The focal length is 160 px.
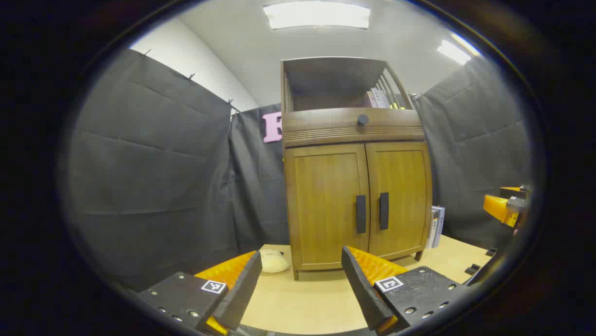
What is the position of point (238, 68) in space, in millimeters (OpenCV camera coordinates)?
(-993, -1933, 1994)

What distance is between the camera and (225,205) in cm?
118.4

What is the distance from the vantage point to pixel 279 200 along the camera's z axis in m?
1.303

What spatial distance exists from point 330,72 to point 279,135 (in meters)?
0.829

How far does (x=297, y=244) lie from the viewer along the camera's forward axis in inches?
17.89

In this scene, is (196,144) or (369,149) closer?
(369,149)

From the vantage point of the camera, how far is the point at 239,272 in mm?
93

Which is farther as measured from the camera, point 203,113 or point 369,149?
point 203,113

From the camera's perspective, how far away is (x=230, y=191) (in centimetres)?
129.7

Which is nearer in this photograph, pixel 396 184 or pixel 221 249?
pixel 396 184

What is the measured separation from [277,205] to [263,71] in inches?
96.74

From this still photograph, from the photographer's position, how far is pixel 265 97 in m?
2.949

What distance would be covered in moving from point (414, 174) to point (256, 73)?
2.837 meters

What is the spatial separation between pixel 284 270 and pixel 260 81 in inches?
121.05

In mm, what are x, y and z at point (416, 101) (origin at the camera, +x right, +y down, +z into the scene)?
(714, -462, 654)

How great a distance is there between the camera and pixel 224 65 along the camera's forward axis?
1.800 meters

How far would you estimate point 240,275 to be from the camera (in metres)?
0.088

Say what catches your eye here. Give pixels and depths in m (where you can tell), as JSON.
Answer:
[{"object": "round black knob", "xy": [362, 120], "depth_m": 0.436}, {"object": "wooden shoe cabinet", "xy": [357, 199]}, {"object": "table", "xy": [305, 302]}]
